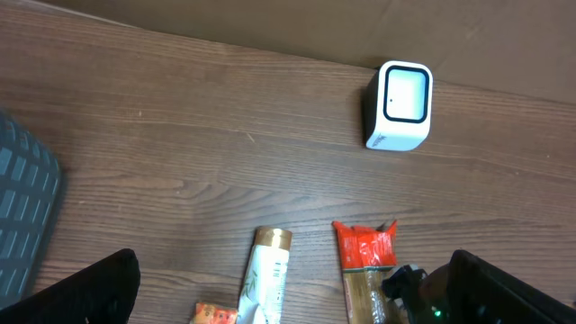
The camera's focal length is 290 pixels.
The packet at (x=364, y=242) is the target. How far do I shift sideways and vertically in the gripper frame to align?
Right by 11.1 cm; down by 22.5 cm.
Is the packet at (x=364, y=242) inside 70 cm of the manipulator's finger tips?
Yes.
